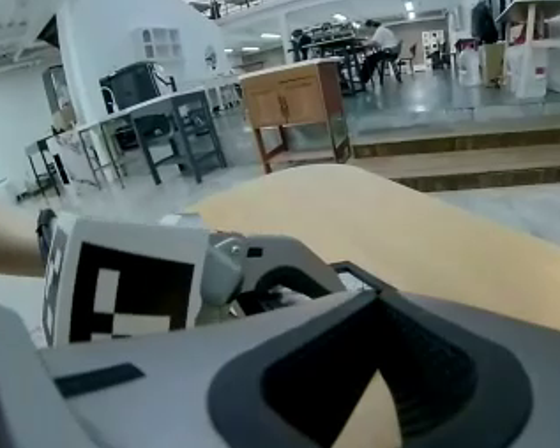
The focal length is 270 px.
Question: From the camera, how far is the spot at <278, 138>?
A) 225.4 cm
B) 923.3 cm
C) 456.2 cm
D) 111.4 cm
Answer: A

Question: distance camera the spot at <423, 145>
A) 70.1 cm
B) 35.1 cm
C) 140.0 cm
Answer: C

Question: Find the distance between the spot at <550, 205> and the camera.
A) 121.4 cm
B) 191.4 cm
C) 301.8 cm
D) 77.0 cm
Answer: D

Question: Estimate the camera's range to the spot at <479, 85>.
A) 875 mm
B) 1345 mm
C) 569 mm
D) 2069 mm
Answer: D

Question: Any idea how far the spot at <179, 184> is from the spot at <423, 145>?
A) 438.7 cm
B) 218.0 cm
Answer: B

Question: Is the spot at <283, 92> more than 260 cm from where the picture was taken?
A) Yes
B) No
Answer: B

